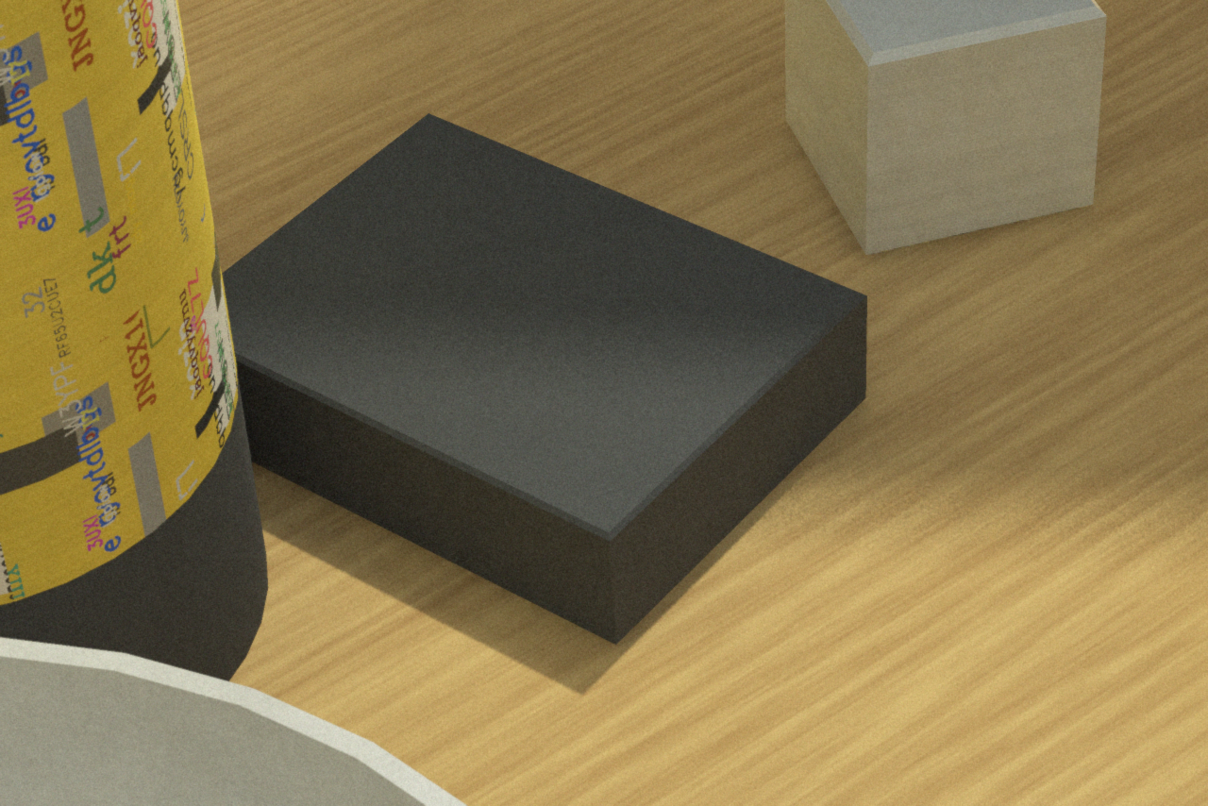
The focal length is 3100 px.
Prompt: Find the distance between the box at pixel 534,370 and the camera. Measure in centimeters. Leave out the unit.
Response: 49.3

Prompt: Quick one: depth of the cube at pixel 946,110? Measure in centimeters. Leave out the unit.
Response: 53.1

Prompt: Quick one: the spot at pixel 556,578 nearer the lens than the spot at pixel 238,61? Reply YES or NO.
Response: YES

Prompt: Work out how far the spot at pixel 213,191 is from the camera's viewpoint. Measure in centimeters. Leave out the unit.
Response: 57.2

Prompt: Estimate how far from the lens the spot at pixel 663,221 is. Measure in centimeters. Leave out the unit.
Response: 52.0

Prompt: The spot at pixel 994,252 nearer to the lens than the spot at pixel 584,565? Reply YES or NO.
Response: NO

